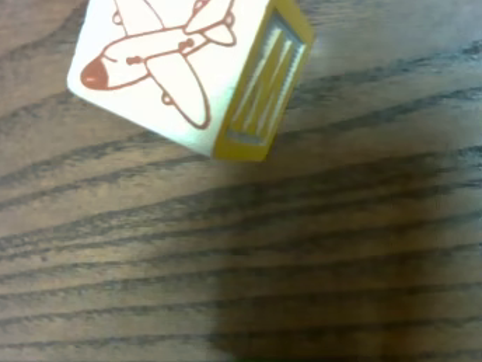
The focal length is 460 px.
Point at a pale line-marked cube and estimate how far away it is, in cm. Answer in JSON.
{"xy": [192, 51], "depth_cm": 7.3}
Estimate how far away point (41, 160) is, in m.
0.118
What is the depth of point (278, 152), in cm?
10.2
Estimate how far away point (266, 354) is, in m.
0.109
